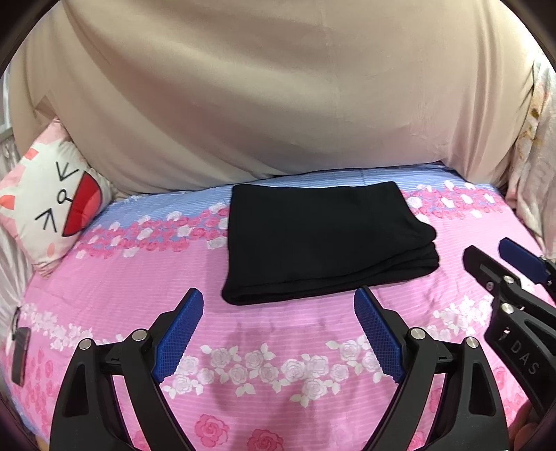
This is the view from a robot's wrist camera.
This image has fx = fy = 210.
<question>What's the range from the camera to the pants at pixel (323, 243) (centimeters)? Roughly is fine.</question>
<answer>27 centimeters</answer>
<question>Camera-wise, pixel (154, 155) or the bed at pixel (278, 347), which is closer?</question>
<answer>The bed at pixel (278, 347)</answer>
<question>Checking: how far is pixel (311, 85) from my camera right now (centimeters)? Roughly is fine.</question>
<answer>28 centimeters</answer>
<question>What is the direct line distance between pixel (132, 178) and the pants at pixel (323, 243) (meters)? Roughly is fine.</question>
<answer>0.51 meters</answer>
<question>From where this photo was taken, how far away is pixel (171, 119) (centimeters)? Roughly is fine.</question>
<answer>34 centimeters</answer>
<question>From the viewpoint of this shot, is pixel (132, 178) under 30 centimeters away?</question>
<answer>No</answer>
